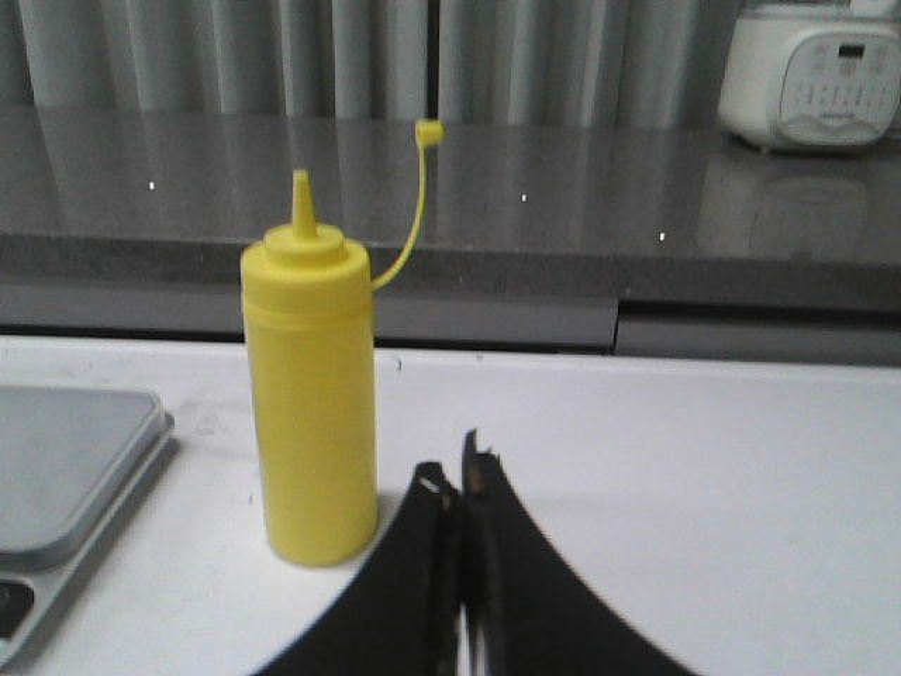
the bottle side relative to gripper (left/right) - Left
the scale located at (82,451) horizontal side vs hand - Left
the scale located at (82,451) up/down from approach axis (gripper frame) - 14 centimetres down
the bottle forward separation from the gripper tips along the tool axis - 20 centimetres
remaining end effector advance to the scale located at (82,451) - 25 centimetres
